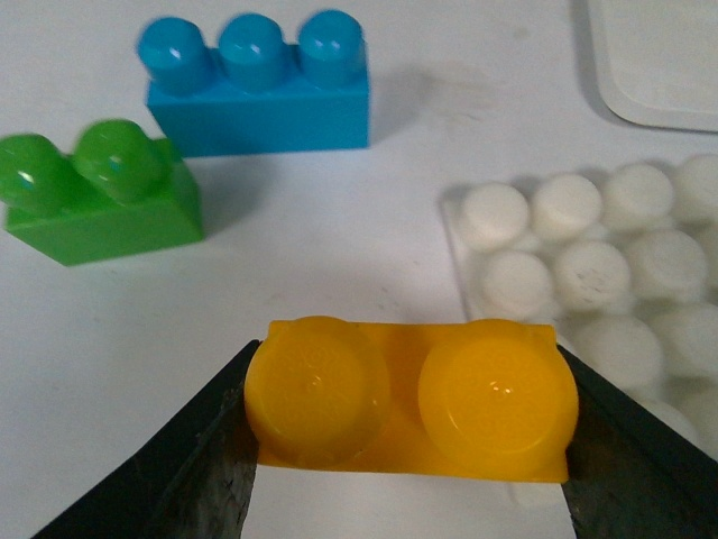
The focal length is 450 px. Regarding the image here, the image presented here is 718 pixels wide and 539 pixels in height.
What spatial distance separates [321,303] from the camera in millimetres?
194

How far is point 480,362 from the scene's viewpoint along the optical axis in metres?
0.075

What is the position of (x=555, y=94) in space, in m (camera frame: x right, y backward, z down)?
(0.108, -0.242, -0.099)

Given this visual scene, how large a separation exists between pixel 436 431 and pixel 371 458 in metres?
0.018

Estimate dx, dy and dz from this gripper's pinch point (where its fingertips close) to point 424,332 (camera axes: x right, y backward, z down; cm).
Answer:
(0.4, 0.9, -0.7)

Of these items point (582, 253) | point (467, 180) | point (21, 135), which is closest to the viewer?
point (21, 135)

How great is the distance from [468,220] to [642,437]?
0.127m

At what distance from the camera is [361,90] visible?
0.610ft

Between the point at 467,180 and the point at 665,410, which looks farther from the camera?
the point at 467,180

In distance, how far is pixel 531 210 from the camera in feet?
0.631

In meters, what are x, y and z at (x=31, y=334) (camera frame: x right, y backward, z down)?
(-0.136, -0.185, 0.024)

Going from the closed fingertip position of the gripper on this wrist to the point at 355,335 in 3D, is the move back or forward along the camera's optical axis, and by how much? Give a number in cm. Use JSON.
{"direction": "back", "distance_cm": 2.0}

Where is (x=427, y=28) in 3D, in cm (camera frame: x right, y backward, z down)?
(4.1, -26.0, -14.5)

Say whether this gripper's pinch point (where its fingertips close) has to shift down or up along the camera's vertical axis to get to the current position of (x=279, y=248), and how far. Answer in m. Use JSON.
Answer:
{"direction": "up", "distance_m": 0.031}

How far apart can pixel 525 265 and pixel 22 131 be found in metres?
0.251

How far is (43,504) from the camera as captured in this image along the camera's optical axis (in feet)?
0.532

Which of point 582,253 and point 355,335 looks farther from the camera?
point 582,253

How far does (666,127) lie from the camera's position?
234mm

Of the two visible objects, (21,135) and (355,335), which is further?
(21,135)

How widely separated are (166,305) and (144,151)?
0.218 feet

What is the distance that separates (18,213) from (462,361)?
0.171 m

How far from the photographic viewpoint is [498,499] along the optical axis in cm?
16.4

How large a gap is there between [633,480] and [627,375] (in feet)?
0.337

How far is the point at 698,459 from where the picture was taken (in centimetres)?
6.7

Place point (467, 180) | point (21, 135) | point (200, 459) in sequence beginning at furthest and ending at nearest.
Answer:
point (467, 180), point (21, 135), point (200, 459)

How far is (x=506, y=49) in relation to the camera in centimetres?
25.5

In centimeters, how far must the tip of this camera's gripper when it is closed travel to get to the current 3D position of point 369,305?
9.2
